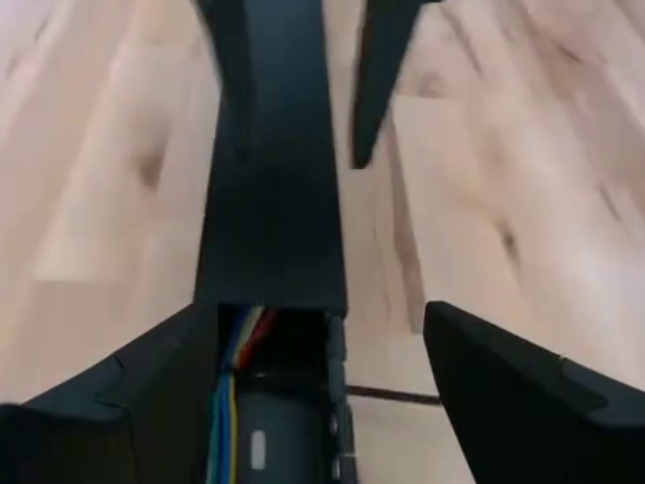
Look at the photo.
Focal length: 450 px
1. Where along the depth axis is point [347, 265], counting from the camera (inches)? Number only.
8.3
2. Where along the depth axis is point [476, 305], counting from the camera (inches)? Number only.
8.3
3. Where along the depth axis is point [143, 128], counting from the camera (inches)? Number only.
9.5
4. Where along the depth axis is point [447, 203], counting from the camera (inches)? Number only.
9.6
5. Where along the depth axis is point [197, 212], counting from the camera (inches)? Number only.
8.5
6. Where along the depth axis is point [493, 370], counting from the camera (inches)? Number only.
3.2
